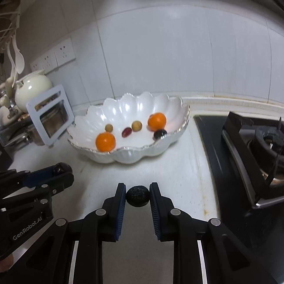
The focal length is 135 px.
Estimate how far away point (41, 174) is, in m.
0.138
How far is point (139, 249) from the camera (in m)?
0.137
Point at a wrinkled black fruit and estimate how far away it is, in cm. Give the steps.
Position in the image: (137, 196)
Endpoints: (137, 185), (137, 207)
Apparent size = 207 - 185 = 22 px
Physical size ~ 2.0 cm
Distance = focal length * physical size / apparent size = 135 * 2.0 / 22 = 12.3 cm
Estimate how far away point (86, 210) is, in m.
0.194
